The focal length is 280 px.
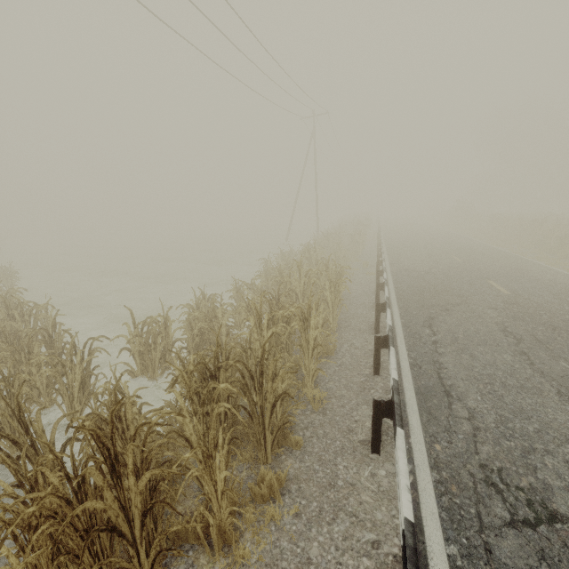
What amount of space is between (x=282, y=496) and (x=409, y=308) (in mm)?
6937

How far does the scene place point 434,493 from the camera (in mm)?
3268

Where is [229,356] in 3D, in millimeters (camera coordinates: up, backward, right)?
(-1103, -4383, -842)

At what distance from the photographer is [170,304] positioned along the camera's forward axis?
13.6 metres

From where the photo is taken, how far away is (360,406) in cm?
497

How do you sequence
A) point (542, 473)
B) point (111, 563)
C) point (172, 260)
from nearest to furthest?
point (111, 563), point (542, 473), point (172, 260)

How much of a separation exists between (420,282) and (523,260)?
759 cm

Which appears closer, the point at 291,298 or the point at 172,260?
the point at 291,298

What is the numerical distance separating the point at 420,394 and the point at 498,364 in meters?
1.99

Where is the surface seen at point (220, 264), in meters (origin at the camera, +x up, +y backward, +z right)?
(1.63, -23.19, -5.18)

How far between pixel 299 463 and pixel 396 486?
1245mm

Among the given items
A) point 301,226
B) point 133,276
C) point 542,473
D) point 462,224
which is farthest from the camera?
point 301,226

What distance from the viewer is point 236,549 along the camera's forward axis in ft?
9.36

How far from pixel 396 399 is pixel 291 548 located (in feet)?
6.56

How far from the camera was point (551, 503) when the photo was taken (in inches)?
120

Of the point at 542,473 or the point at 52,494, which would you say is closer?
the point at 52,494

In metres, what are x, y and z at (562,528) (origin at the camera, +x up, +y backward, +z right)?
(-2.41, -2.81, 2.74)

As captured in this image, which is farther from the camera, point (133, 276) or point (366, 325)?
point (133, 276)

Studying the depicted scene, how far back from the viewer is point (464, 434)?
4.03m

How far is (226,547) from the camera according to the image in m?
2.99
